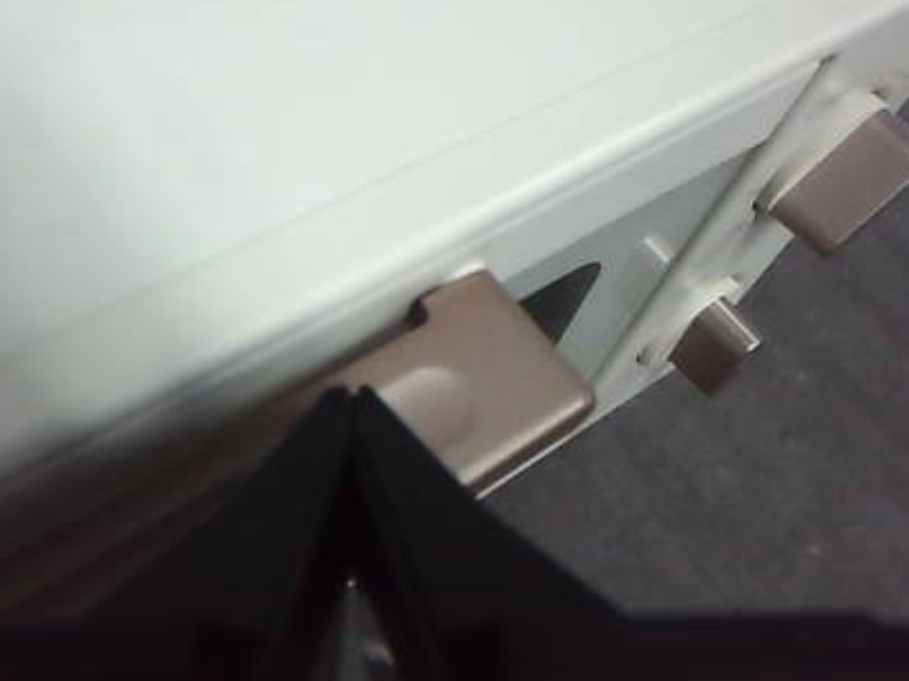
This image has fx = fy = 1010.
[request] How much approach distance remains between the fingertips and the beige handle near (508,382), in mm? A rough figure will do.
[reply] 11 mm
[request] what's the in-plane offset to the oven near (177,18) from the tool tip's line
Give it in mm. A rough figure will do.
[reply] Left 26 mm, up 47 mm
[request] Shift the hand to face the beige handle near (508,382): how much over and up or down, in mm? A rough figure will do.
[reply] Right 20 mm, up 5 mm
